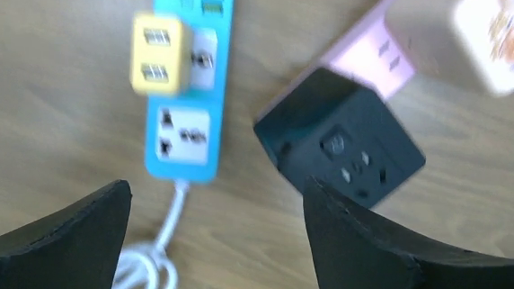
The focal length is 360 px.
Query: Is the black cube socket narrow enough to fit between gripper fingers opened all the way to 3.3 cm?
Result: No
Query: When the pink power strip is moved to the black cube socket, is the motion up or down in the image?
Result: Down
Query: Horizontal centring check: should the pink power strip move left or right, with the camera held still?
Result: Left
